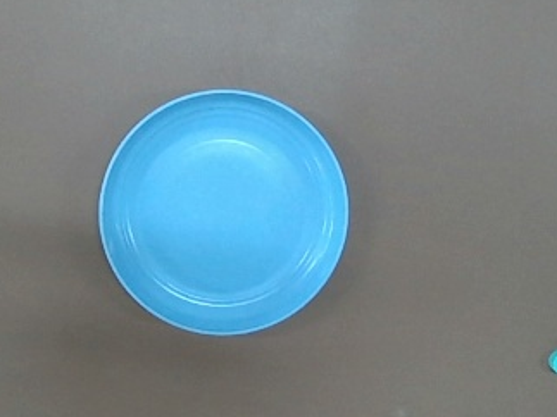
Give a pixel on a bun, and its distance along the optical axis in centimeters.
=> This image doesn't seem to have a bun in it.
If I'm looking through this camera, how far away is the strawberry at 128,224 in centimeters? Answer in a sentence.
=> The camera can't see the strawberry from here.
